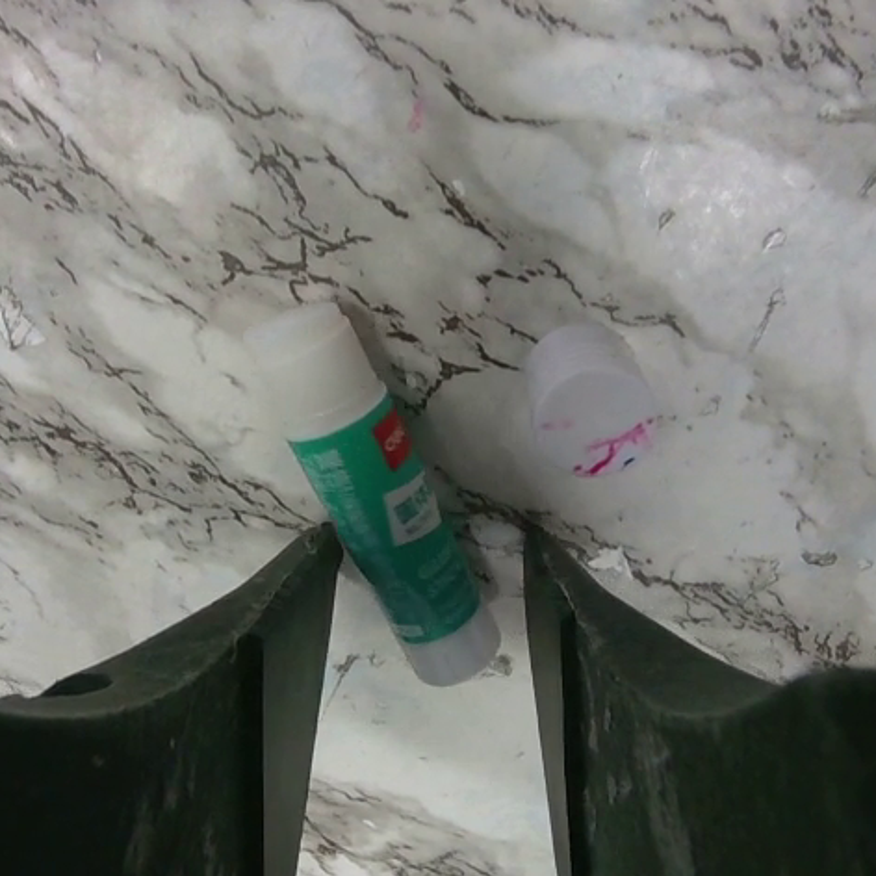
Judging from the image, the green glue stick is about 3 inches long.
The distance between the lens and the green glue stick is 5 inches.
